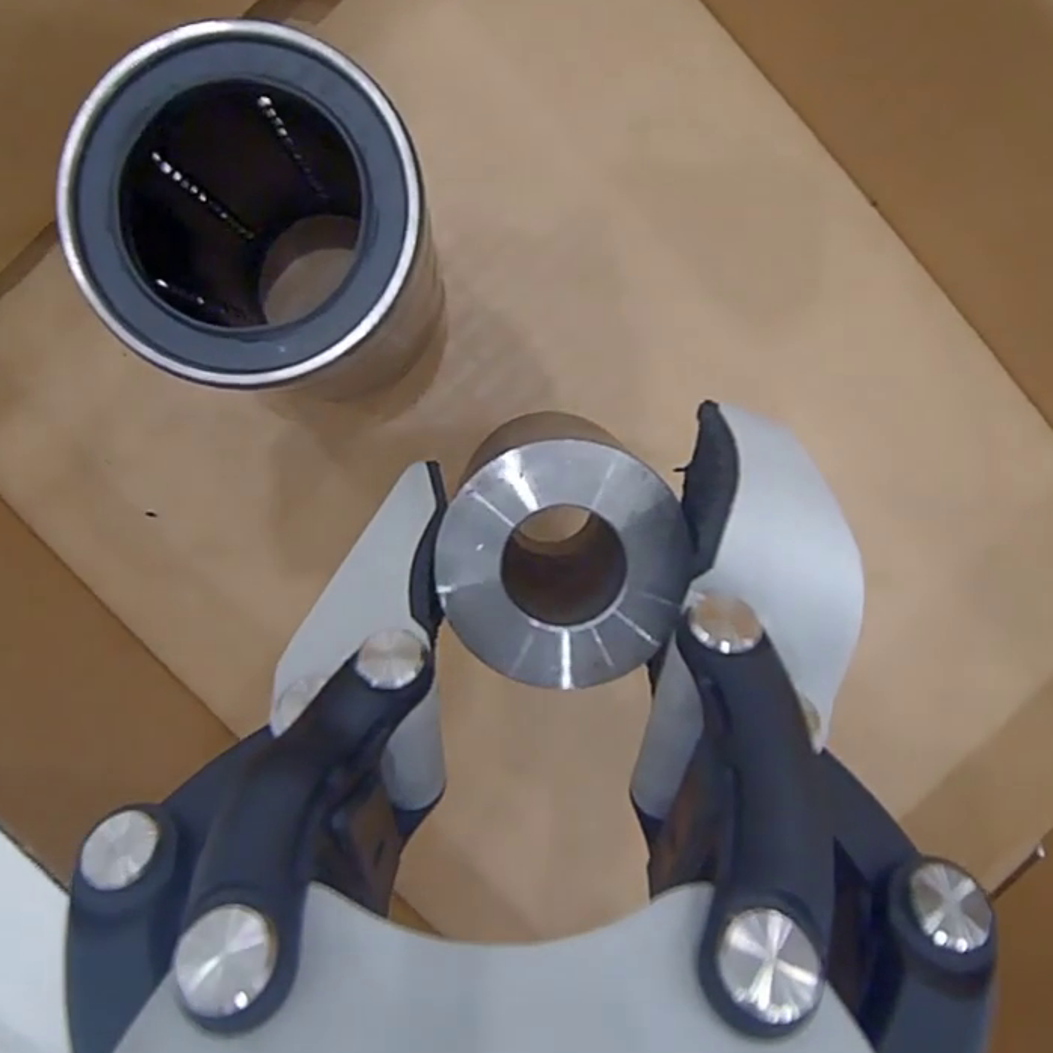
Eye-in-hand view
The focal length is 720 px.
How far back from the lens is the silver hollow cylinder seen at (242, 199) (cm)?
13.2 centimeters
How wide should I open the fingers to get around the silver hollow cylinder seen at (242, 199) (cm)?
5.0 centimeters
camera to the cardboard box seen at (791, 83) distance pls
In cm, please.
15.3 centimeters
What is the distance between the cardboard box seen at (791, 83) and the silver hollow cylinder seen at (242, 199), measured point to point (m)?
0.117 meters
